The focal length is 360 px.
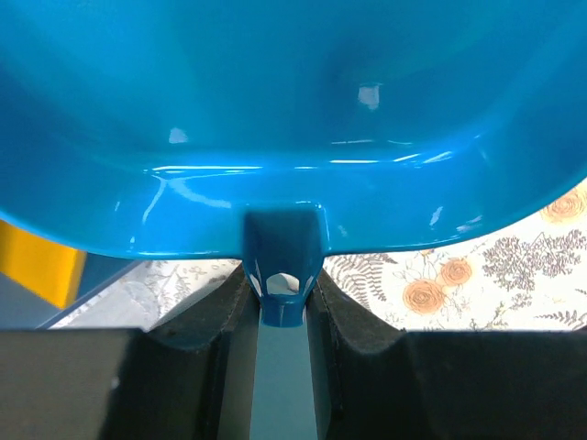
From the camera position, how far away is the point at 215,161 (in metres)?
0.104

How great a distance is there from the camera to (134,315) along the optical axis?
0.455 m

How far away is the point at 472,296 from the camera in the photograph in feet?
1.140

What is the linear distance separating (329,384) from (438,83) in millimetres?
75

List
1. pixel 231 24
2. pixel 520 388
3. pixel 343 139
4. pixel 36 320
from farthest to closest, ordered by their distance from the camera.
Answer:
pixel 36 320 > pixel 343 139 > pixel 231 24 > pixel 520 388

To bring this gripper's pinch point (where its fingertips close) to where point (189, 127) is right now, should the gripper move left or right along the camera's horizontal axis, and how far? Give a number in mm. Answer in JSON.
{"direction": "left", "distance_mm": 25}

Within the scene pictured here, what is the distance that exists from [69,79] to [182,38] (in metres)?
0.029

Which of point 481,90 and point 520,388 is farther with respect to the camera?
point 481,90

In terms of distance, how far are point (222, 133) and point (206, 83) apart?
0.047ft

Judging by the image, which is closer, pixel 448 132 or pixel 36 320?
pixel 448 132

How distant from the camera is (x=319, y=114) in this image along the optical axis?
0.315 feet

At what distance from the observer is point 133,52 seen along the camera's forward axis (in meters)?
0.083

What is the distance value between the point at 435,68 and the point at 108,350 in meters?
0.090

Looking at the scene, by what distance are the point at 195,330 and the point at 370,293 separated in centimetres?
32.3

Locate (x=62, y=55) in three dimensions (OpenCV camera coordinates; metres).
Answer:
(-0.051, -0.038, 0.081)

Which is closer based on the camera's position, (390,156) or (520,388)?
(520,388)

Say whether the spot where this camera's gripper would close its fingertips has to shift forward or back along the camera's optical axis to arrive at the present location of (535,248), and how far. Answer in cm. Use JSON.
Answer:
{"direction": "forward", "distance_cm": 16.8}

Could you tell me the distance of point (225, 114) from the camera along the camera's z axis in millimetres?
95

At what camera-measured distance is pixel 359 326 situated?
78 mm

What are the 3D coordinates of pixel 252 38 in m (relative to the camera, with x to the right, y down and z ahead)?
(-0.008, -0.043, 0.082)

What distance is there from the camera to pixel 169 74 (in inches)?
3.44

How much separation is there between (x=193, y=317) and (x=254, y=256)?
2.5 centimetres

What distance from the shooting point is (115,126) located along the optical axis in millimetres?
95

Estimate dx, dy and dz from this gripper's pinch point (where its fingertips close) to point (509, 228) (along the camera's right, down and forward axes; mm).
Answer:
(201, -13, 169)

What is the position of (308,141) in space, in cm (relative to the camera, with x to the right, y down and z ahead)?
(0.6, -2.3, 10.1)

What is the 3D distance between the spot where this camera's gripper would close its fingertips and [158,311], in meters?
0.367

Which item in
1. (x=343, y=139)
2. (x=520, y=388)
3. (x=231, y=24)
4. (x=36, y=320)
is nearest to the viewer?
(x=520, y=388)
